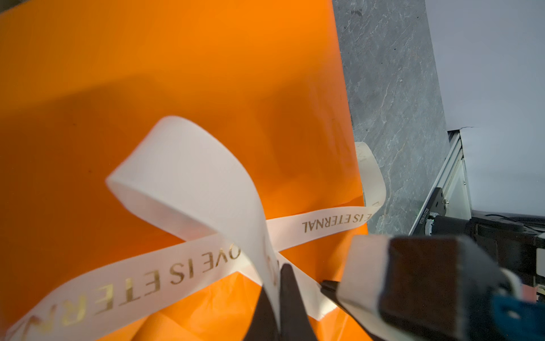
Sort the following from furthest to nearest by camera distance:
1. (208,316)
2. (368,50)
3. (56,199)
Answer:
(368,50) > (208,316) > (56,199)

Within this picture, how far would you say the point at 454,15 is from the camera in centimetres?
41.3

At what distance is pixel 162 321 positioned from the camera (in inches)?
4.21

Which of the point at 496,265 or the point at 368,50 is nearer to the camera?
the point at 496,265

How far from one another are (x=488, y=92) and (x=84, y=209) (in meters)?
0.736

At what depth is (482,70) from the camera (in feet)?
1.467

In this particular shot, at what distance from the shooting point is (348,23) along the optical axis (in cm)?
25.2

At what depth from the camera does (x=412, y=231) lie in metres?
0.371

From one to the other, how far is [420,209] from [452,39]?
370mm

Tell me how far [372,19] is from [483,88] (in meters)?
0.405

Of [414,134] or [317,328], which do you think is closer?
[317,328]

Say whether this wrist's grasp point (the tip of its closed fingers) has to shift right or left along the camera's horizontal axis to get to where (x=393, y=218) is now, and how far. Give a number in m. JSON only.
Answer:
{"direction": "right", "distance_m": 0.200}

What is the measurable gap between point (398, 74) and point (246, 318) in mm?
394

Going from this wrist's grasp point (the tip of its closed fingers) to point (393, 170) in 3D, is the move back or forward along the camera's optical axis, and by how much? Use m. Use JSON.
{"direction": "forward", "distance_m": 0.229}

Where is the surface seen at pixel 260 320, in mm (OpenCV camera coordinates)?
(-5, 46, 62)

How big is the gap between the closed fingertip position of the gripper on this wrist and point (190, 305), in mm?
61

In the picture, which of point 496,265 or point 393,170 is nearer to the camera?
point 496,265

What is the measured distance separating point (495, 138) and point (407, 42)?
0.399 meters

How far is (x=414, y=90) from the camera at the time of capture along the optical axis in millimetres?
371

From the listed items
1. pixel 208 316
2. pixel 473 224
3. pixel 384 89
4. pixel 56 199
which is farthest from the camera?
pixel 473 224

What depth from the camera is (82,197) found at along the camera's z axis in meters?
0.086

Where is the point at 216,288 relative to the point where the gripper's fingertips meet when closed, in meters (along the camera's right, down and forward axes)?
(-0.037, 0.022, 0.030)

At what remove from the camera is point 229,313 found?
128 mm

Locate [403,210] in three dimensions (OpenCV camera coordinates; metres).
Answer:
(0.229, 0.073, 0.345)

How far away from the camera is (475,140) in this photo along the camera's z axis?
21.12 inches

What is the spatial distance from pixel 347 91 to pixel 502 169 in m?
0.620

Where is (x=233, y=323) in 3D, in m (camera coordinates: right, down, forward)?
(-0.028, 0.098, 0.129)
